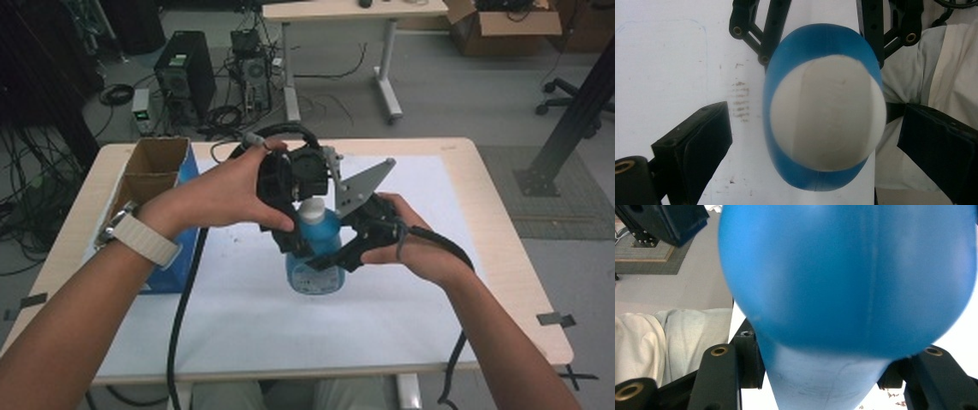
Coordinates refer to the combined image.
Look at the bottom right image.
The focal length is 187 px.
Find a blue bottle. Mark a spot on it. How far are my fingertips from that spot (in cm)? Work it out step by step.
Where the fingertips would meet: at (810, 318), depth ≈ 11.2 cm
Blue bottle: at (846, 278), depth ≈ 4.2 cm
Forward = object depth - fingertip depth = 4.2 - 11.2 = -7.0 cm
Right of the fingertips ≈ 0.3 cm
Down from the fingertips ≈ -1.3 cm
Distance = √(forward² + right² + down²) = √((-7.0)² + 0.3² + (-1.3)²) = 7.1 cm
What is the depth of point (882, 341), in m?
0.05
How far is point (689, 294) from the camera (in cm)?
111.0
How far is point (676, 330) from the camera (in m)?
0.41
